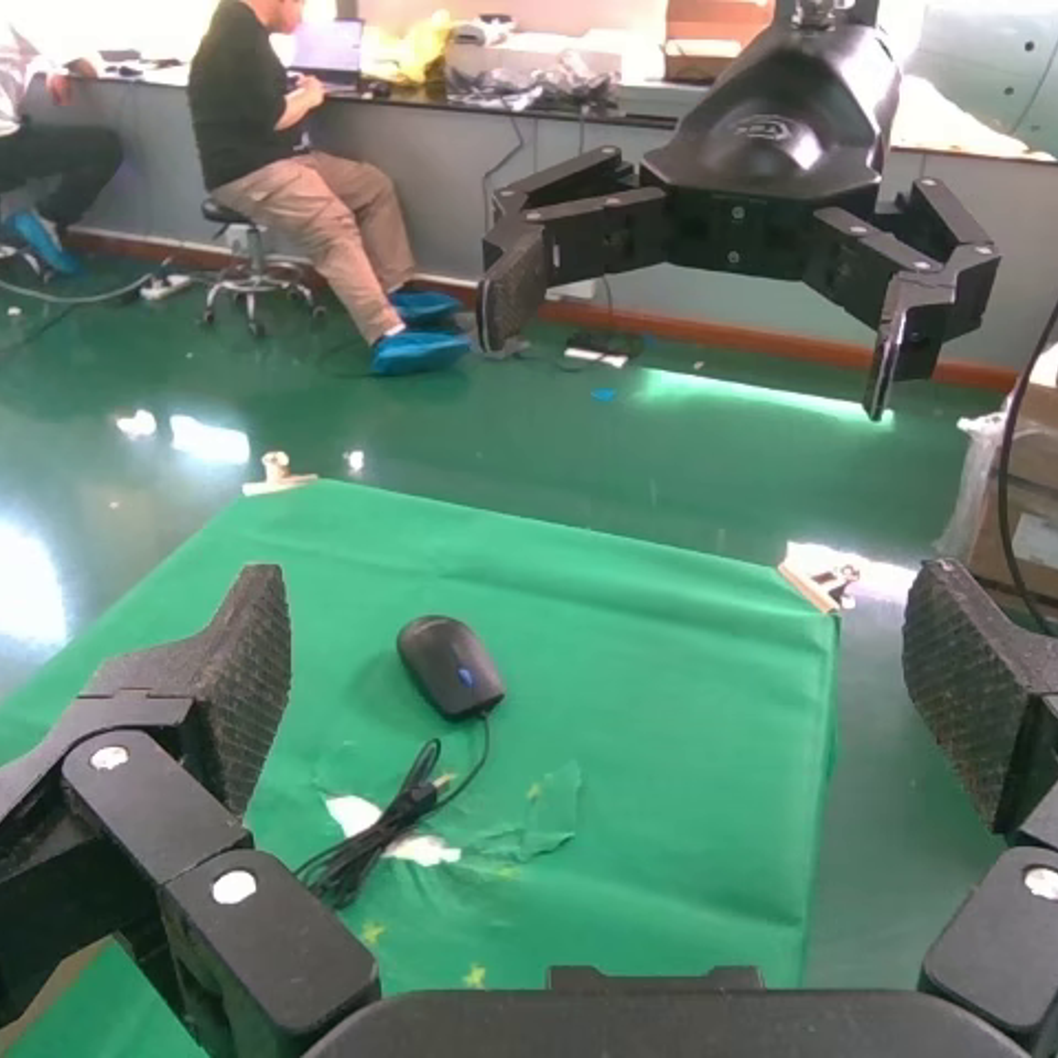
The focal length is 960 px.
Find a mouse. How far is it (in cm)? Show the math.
Position in the image: (450, 664)
Opposite edges: (417, 685), (487, 647)
Span in pixels = sqrt((487 - 417)^2 + (685 - 647)^2) = 80 px
True span ≈ 6.0 cm
Distance from the camera = focal length * true span / span in pixels = 960 * 6.0 / 80 = 72.0 cm
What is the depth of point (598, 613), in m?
0.819
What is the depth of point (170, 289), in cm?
374.4
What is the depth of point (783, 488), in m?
2.612
